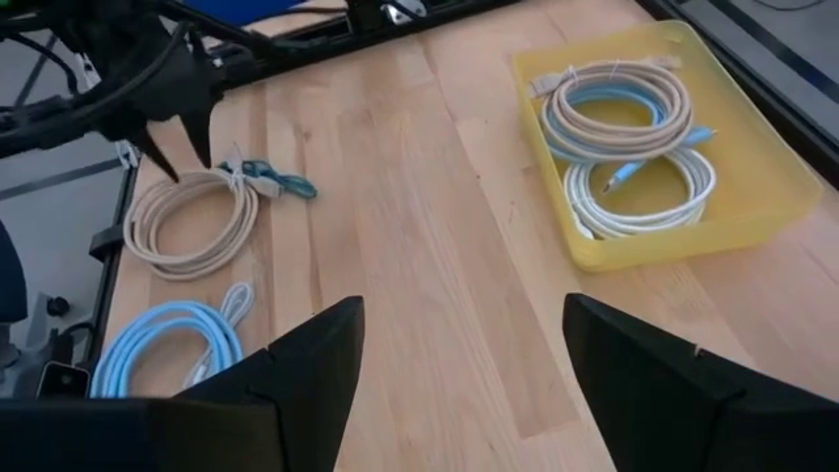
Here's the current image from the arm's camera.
The along-axis distance from the fingertips to the yellow bin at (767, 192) works out to 27.1 cm.
To be in line with the yellow bin, the fingertips should slide 29.8 cm right.
